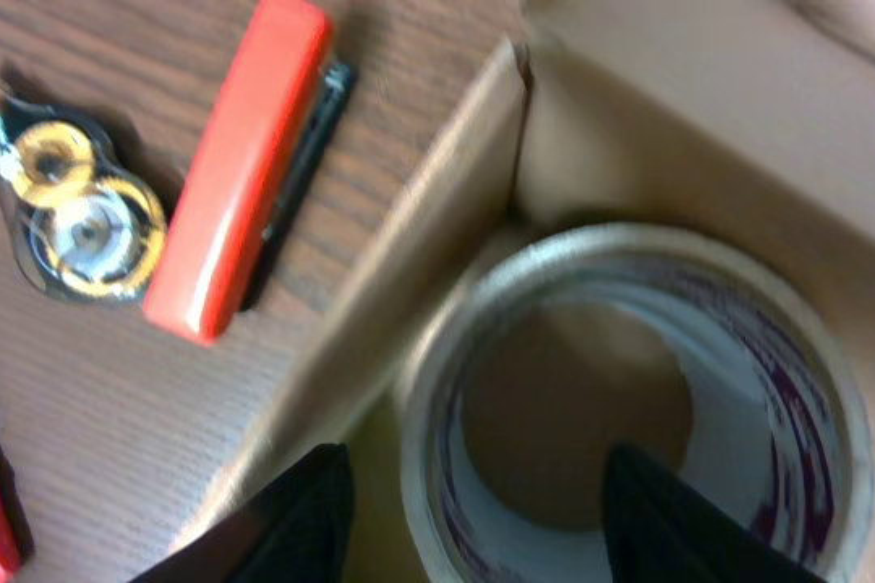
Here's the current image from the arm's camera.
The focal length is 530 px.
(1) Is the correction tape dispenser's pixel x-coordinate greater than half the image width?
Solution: no
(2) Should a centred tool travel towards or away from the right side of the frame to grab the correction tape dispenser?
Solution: away from
